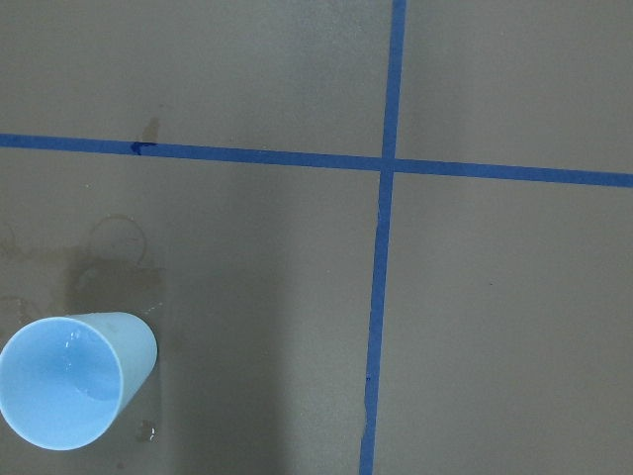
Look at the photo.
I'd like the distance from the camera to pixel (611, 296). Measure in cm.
34.4 centimeters
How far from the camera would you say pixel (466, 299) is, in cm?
34.4 centimeters
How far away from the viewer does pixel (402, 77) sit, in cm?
34.3 centimeters
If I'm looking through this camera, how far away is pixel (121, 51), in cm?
34.5 centimeters
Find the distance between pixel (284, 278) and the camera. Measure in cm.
34.5 centimeters
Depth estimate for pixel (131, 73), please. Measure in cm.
34.5 centimeters
